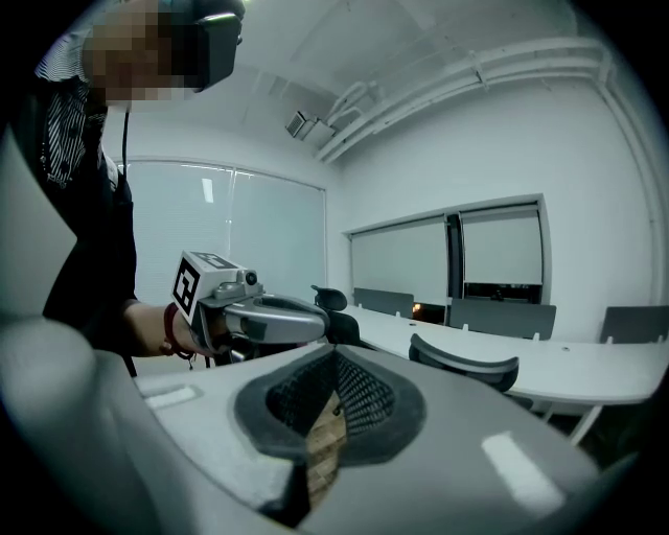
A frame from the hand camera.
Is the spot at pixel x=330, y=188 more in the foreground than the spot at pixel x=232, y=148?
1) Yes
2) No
2) No
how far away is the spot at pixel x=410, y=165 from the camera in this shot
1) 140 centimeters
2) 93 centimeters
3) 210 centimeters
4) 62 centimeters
1) 140 centimeters
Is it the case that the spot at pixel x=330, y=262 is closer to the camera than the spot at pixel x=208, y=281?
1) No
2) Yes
1) No
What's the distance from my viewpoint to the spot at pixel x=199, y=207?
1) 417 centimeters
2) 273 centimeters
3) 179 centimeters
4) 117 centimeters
4) 117 centimeters
